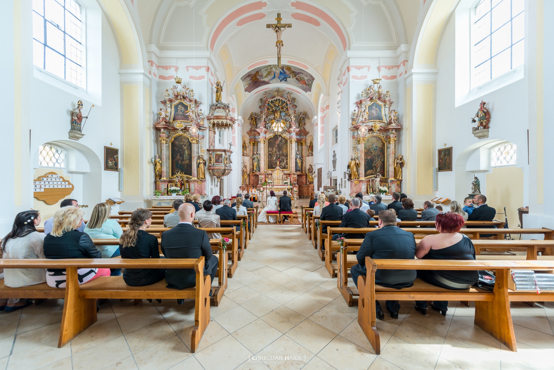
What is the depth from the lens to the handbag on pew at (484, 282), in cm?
252.7
